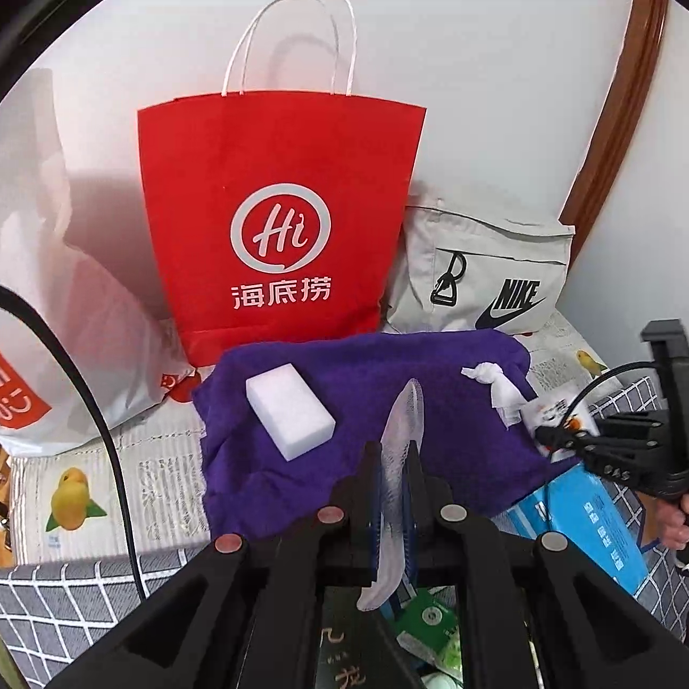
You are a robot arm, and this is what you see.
In the camera view, does sliding the white foam block located at (290, 413) away from the knotted white tissue located at (499, 391) mean moving it left or right?
=> Left.
After img = np.flipud(img), which side of the white foam block located at (290, 413) is the knotted white tissue located at (499, 391) on, left or right?
=> Right.
